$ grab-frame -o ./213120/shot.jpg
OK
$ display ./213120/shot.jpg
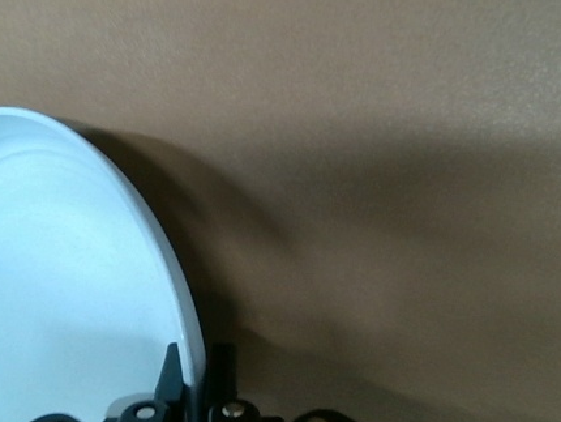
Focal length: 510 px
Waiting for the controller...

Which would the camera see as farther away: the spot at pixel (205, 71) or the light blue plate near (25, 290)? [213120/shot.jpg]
The light blue plate near (25, 290)
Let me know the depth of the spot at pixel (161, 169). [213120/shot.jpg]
182 millimeters
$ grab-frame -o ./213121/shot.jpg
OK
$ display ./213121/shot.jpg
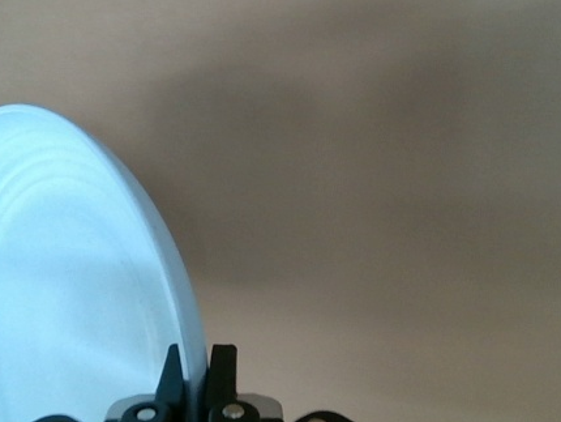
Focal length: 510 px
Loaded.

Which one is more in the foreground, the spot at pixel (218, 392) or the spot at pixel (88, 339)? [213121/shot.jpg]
The spot at pixel (218, 392)
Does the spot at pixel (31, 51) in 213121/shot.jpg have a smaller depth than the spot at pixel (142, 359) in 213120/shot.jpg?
No
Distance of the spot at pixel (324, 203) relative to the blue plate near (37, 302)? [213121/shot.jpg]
260 millimeters
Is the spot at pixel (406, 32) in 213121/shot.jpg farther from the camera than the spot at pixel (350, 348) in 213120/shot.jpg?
Yes
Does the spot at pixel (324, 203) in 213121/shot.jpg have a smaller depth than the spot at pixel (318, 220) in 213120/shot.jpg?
No
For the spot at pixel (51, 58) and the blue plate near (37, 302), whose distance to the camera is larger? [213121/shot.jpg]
The spot at pixel (51, 58)
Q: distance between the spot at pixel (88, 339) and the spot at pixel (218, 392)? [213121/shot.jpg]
101 millimeters
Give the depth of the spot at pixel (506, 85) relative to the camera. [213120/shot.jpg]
135 millimeters
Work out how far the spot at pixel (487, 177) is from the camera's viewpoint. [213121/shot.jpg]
369 millimeters
